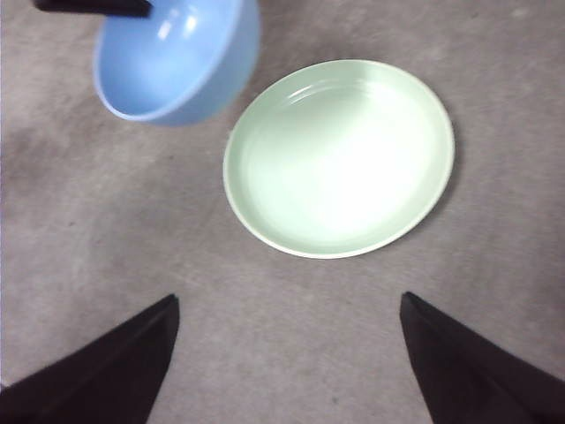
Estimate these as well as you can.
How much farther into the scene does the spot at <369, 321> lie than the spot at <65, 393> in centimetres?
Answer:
23.6 centimeters
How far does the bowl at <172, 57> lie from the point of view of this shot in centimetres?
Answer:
33.6 centimeters
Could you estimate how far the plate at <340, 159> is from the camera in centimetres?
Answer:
36.7 centimeters
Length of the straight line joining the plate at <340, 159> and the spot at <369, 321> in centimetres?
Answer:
14.6 centimeters
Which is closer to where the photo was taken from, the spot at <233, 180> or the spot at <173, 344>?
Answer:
the spot at <173, 344>
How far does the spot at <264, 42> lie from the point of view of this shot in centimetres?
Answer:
46.0 centimeters
